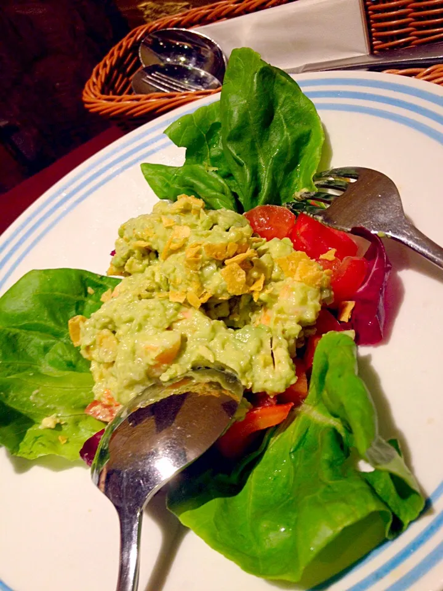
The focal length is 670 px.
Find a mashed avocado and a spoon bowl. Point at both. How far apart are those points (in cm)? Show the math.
Mashed avocado: at (201, 303), depth ≈ 25.5 cm
Spoon bowl: at (183, 51), depth ≈ 44.8 cm
Offset in the image plane ≈ 16.8 cm
Depth offset = 44.8 - 25.5 = 19.3 cm
Total distance = sqrt(offset in the image plane^2 + depth offset^2) = sqrt(16.8^2 + 19.3^2) = 25.6 cm
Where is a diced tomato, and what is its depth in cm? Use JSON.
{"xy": [250, 427], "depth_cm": 24.5}
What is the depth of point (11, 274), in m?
0.353
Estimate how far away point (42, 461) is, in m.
0.279
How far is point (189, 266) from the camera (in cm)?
25.5
